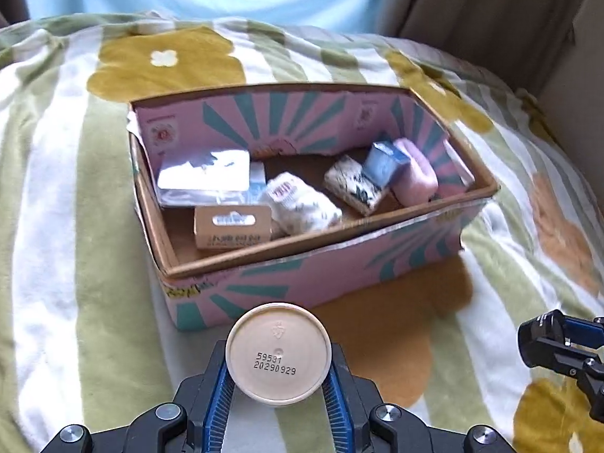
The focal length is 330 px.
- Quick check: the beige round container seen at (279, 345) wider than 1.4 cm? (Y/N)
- Y
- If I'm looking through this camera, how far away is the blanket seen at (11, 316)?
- Roughly 21.1 cm.
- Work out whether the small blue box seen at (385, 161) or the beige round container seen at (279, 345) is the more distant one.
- The small blue box.
